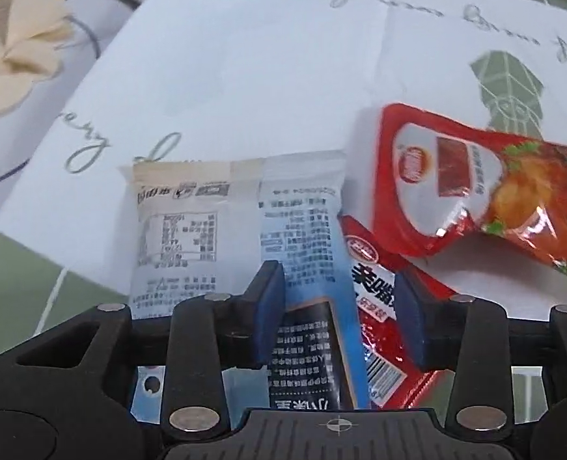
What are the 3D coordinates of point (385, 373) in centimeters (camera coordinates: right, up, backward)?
(3.4, -5.1, -16.4)

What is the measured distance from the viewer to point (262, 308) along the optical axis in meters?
0.106

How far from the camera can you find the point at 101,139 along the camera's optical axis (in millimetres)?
215

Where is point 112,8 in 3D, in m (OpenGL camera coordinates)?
(-0.119, 0.144, -0.290)

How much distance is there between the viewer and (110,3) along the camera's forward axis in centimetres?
29.5

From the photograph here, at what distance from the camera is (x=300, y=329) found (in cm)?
16.1

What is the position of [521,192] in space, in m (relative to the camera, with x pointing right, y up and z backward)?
(0.101, 0.014, -0.189)

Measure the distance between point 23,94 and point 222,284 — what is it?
174 millimetres

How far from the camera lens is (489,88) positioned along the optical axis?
0.257 m

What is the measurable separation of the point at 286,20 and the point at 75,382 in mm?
262

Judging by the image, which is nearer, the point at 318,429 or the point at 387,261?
the point at 318,429

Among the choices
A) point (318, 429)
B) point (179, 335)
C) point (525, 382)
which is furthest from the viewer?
point (525, 382)

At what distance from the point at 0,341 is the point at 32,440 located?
0.419 feet

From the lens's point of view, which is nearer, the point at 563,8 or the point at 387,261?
the point at 387,261

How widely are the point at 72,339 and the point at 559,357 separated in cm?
9.1

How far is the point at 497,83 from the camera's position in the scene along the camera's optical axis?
26.1cm

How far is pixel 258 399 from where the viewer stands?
0.486 feet

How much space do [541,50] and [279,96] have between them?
0.621ft

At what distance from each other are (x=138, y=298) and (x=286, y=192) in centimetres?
7.0

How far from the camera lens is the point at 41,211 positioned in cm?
19.1

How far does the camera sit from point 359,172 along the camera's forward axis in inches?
8.81

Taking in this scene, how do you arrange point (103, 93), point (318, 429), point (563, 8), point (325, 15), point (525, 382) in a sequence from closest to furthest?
point (318, 429) < point (525, 382) < point (103, 93) < point (325, 15) < point (563, 8)
